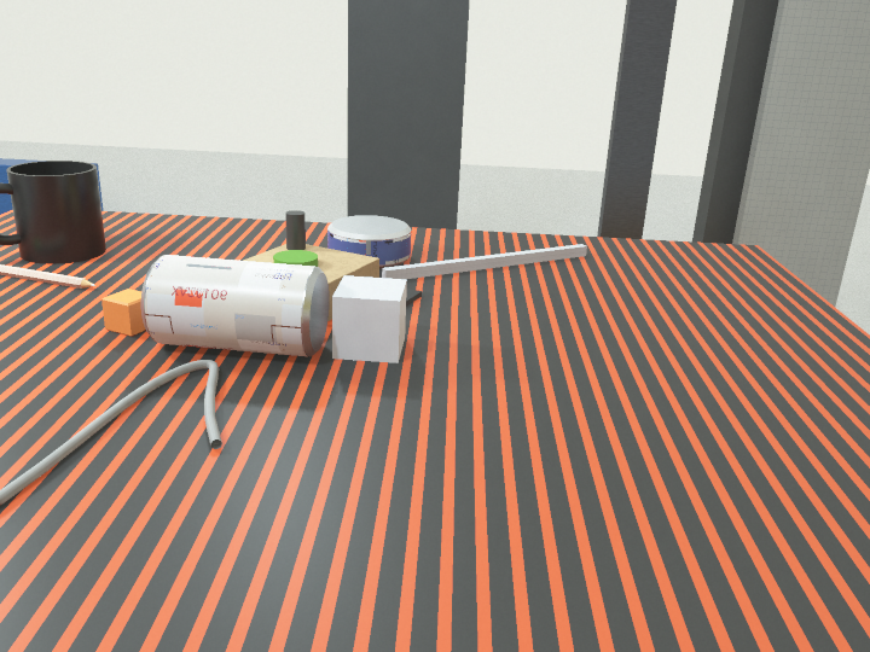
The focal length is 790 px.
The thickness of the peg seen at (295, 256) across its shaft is 3.8 centimeters.
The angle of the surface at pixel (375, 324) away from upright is 0°.
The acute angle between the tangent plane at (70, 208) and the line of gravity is 0°.
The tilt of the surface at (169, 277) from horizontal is 39°.
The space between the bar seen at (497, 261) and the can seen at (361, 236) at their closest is 2.5 centimeters.
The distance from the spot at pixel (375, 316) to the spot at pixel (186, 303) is 13.2 centimeters.
